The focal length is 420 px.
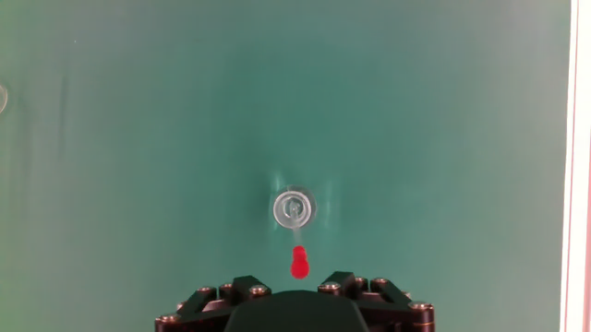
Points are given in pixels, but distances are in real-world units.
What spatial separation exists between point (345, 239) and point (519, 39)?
0.295 meters

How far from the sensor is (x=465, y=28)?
468 millimetres

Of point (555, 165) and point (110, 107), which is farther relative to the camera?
point (110, 107)

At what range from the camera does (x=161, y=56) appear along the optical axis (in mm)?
487

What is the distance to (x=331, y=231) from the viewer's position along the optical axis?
0.474 m

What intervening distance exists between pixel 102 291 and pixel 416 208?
0.374 meters

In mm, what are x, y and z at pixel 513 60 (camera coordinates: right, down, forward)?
(238, -124, 464)

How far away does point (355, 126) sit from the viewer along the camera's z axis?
47.4 cm

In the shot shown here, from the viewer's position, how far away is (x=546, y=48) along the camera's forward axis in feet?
1.515

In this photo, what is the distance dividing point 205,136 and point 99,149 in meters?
0.126

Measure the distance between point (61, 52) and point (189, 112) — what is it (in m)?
0.170

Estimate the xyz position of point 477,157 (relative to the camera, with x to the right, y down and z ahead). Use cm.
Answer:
(19.9, -1.6, 46.5)

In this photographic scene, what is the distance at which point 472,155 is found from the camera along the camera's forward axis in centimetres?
46.6

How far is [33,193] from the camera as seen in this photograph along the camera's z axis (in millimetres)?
494

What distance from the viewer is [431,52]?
47.0 cm

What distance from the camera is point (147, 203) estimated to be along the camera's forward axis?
48.6cm

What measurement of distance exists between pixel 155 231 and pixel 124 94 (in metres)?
0.165

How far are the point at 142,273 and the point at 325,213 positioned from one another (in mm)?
223

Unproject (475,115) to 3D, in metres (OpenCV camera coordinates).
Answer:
(0.196, -0.063, 0.466)
